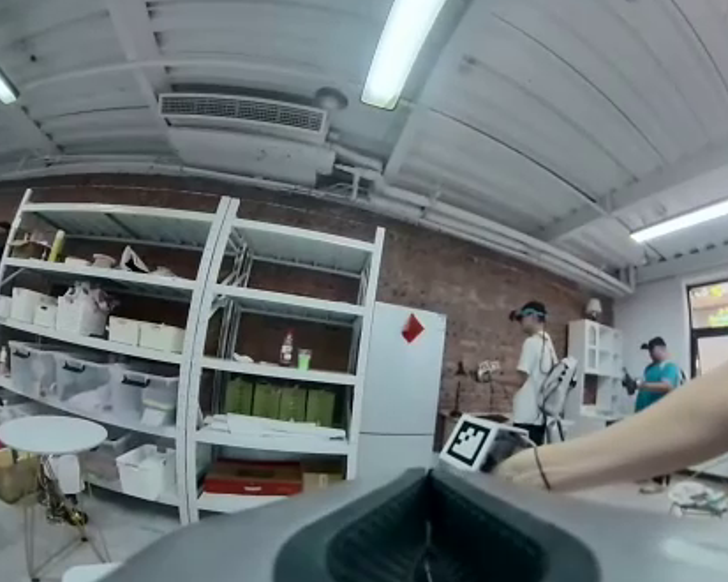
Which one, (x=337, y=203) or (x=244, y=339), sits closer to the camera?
(x=244, y=339)

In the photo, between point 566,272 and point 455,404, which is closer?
point 455,404

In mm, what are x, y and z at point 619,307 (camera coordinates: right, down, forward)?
(3843, 89, 2907)

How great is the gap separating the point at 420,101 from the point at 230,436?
232.0 cm

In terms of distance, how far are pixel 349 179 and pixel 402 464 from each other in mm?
2417

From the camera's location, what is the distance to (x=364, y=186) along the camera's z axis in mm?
2437

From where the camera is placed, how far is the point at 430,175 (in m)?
2.43

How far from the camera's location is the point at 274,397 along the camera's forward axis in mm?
1686

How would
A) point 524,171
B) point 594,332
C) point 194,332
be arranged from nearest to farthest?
point 194,332 → point 524,171 → point 594,332

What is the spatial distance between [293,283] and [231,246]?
571mm

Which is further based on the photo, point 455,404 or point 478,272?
point 478,272

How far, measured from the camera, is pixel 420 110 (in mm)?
1600

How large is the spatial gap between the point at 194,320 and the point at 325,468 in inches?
50.87

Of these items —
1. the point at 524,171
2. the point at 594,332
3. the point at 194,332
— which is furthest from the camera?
the point at 594,332

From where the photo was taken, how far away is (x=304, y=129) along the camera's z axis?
1846 mm

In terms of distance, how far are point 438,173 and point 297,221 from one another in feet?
4.42

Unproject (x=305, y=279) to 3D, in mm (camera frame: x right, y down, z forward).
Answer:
(-494, -102, 2311)

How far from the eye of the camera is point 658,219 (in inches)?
69.39

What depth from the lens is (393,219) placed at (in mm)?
2624

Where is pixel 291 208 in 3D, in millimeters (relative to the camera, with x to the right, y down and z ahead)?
(-666, -752, 2473)

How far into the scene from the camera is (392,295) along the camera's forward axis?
7.912ft

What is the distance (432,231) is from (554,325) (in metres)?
1.91

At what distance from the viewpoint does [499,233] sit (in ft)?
8.02
